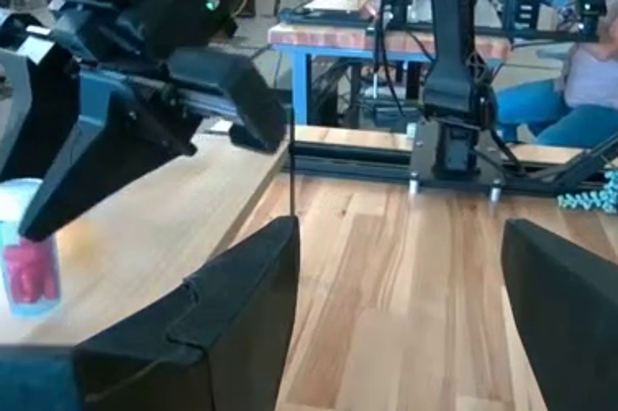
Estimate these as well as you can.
**Suppose a robot must pull the shelf board at (109, 274), not push it, so it lines up with the image centre. Which side of the shelf board at (109, 274) should the gripper hold, left or right?**
Right.

**If the camera swivels sideways, in which direction, left or right, is the pink bottle at (28, 267) lost before it is ever centred?**
Right.

